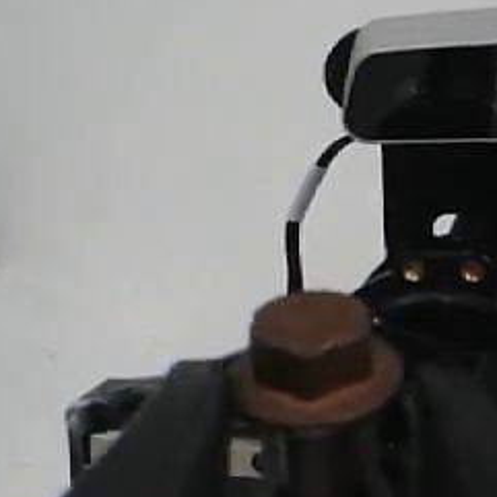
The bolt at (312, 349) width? Something like 1.3 cm.
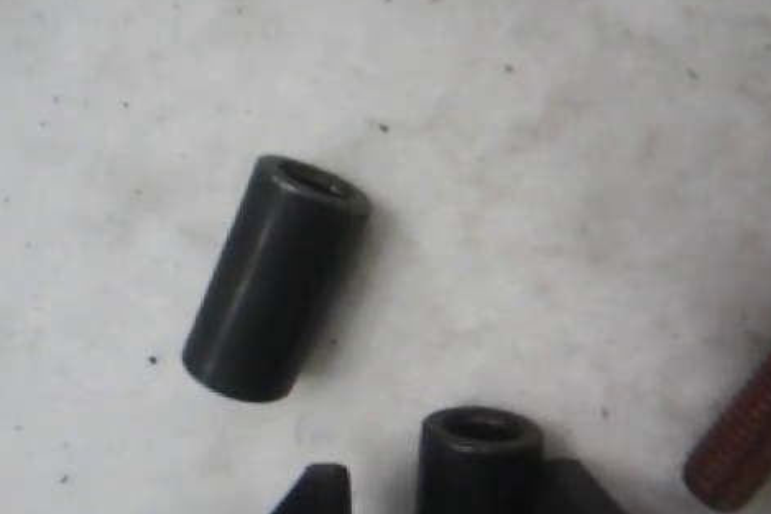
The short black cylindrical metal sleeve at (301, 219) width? Something like 1.6 cm.
